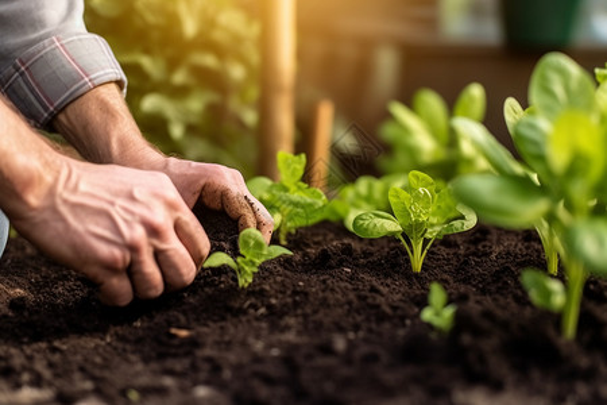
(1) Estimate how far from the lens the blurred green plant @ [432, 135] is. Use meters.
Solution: The z-distance from the camera to the blurred green plant @ [432, 135] is 1.249 m.
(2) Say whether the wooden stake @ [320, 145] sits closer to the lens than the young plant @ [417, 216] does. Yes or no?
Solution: no
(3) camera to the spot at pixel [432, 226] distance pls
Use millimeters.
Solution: The spot at pixel [432, 226] appears at a camera distance of 744 mm.
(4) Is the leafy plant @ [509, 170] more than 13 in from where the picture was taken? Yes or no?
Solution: yes
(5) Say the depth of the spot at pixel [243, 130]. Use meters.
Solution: The camera sees the spot at pixel [243, 130] at a depth of 1.281 m.
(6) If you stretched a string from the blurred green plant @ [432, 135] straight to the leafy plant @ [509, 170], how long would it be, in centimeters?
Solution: The actual distance between the blurred green plant @ [432, 135] and the leafy plant @ [509, 170] is close to 62.9 cm.
